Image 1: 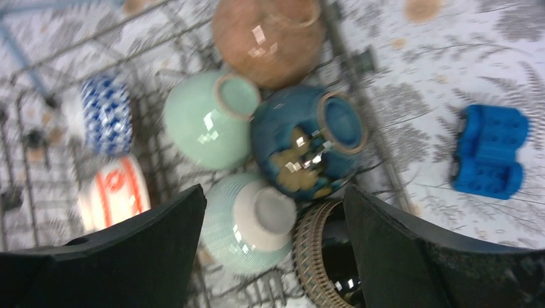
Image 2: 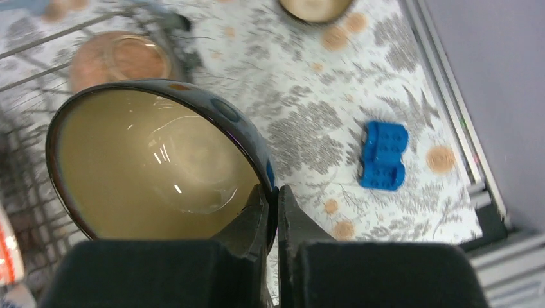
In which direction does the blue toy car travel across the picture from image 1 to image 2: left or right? left
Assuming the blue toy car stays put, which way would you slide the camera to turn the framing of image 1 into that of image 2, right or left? right
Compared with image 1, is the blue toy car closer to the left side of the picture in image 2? yes
